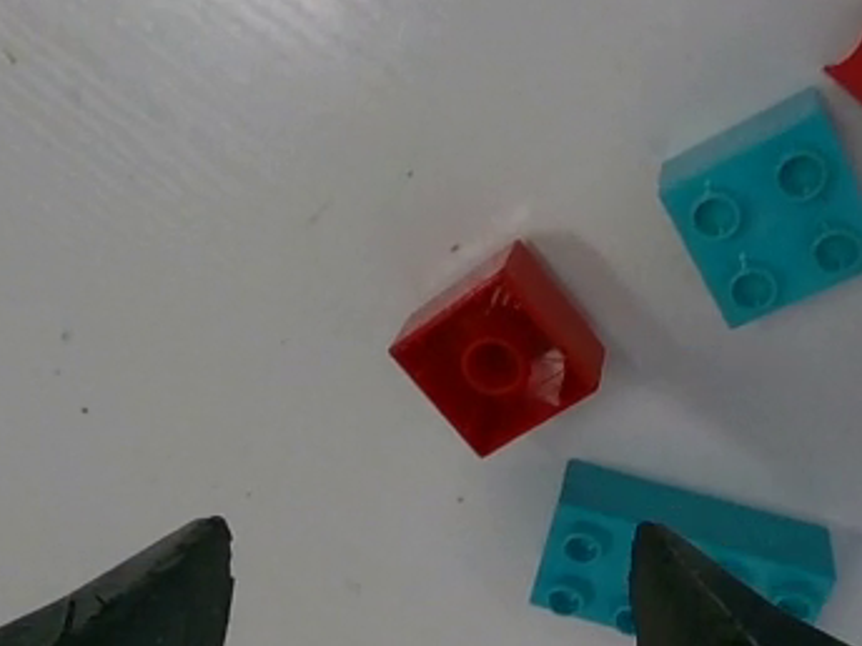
Which of the two gets the smaller horizontal pixel coordinate, the red brick at pixel (x=497, y=346) or the long teal brick at pixel (x=695, y=514)?
Answer:
the red brick
To hide the long teal brick at pixel (x=695, y=514), which half of the photo should you cover, the left or right?
Answer:
right
